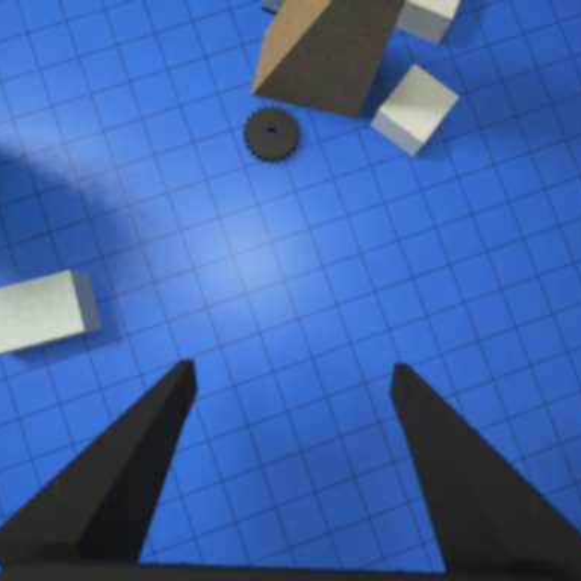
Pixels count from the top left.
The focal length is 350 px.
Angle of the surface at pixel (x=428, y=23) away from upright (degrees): 0
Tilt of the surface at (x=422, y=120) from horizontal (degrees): 0
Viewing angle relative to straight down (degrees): 4
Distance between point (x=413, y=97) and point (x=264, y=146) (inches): 4.5
